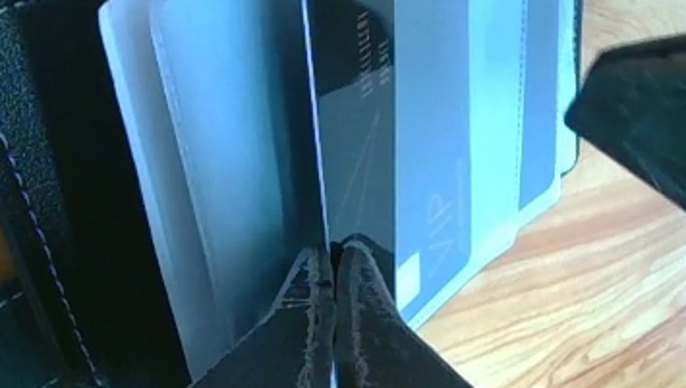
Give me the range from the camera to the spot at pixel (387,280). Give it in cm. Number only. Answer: 16.7
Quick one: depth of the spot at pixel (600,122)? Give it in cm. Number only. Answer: 15.6
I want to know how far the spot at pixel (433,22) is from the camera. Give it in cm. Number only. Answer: 15.5
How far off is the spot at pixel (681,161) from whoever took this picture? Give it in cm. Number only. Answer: 15.2
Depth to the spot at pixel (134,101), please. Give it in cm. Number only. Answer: 11.0
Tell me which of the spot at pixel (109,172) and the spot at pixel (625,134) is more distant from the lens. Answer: spot at pixel (625,134)
